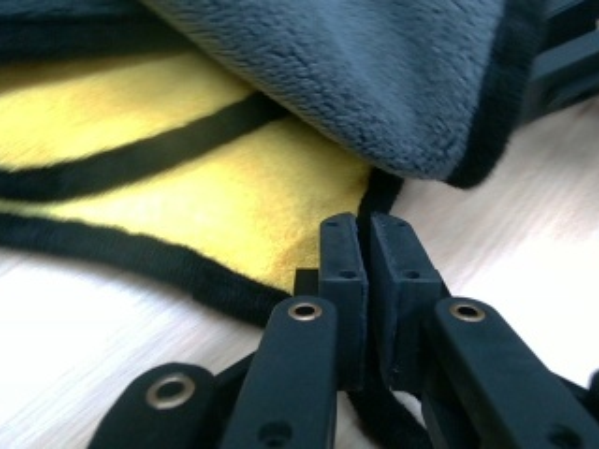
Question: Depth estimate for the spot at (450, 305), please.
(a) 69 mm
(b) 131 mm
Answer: a

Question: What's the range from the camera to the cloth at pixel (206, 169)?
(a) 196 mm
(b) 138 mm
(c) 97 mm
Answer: b

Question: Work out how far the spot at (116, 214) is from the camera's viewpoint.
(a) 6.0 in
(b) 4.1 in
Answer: b

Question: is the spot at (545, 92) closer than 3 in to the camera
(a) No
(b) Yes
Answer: a

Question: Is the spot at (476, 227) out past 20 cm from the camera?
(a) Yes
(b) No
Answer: b

